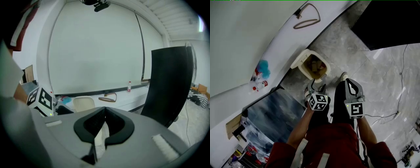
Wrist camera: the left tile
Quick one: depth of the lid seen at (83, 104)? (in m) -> 0.415
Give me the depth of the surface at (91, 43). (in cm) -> 56.1
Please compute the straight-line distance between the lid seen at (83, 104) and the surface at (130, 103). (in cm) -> 70.9
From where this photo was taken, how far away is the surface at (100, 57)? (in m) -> 0.645
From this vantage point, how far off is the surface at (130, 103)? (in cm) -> 74.8
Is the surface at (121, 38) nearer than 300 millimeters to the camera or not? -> No
